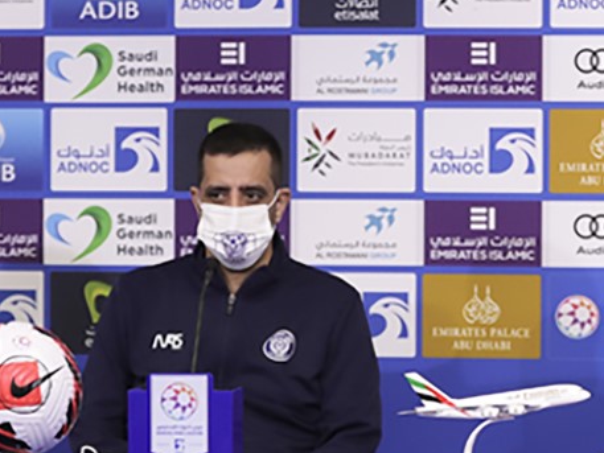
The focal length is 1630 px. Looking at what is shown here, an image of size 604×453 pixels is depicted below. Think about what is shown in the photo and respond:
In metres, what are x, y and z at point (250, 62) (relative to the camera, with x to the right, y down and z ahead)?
(-0.13, -0.41, 4.10)

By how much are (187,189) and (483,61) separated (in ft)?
2.65

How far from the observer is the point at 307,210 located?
408 centimetres

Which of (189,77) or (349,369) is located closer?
(349,369)

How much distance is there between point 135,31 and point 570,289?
1262mm

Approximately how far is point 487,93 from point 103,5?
3.24 ft

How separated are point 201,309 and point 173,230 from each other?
65 cm

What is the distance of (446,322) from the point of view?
4.02m

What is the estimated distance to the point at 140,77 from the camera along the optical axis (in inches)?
164

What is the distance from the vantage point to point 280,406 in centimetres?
346

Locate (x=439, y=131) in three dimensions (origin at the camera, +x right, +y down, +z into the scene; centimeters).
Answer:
(33, -23, 399)

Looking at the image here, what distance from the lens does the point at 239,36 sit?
4.10 metres

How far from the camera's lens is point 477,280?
4000 millimetres

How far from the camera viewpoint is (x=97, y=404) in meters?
3.51

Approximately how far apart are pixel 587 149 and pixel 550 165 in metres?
0.10

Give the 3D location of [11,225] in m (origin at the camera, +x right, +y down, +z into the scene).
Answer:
(-0.72, -0.01, 4.27)

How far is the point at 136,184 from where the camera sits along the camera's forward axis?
4.18m

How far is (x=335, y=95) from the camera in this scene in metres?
4.05

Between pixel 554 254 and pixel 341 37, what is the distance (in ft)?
2.46

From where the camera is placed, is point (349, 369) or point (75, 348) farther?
point (75, 348)
